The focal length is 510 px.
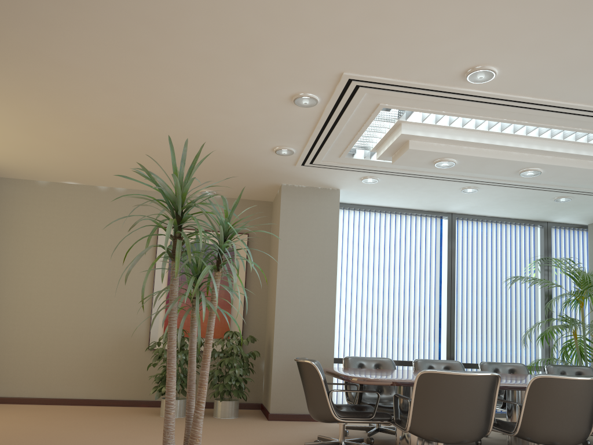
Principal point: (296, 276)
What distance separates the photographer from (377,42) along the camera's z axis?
344 cm

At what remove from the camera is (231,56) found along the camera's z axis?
3702 mm

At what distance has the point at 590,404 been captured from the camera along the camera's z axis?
3876 mm

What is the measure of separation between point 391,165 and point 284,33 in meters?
2.72

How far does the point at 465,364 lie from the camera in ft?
25.0

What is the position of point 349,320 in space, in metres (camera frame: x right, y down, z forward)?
(0.78, 0.64, 7.48)

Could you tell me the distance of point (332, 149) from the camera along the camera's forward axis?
5434mm

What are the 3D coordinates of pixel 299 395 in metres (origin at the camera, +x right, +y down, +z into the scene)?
(0.04, 1.50, 6.47)

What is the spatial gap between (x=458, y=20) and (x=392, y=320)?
5003 millimetres

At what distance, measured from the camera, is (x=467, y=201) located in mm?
7138

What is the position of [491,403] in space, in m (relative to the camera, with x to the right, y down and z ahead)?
(1.46, 0.95, 3.83)

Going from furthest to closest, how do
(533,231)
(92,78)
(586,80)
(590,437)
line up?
(533,231)
(590,437)
(92,78)
(586,80)

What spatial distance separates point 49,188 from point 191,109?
3.54m

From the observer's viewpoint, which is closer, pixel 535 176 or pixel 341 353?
pixel 535 176

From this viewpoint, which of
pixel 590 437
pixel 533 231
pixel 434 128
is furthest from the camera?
pixel 533 231

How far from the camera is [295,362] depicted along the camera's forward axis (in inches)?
256

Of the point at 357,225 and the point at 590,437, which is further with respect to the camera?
the point at 357,225

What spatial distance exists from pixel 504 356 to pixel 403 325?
167 centimetres

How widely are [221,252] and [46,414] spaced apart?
4.63 m

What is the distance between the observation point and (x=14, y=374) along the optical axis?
6784mm

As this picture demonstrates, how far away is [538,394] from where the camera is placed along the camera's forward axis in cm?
384

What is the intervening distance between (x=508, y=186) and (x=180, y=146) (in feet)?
13.1

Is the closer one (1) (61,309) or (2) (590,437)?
(2) (590,437)
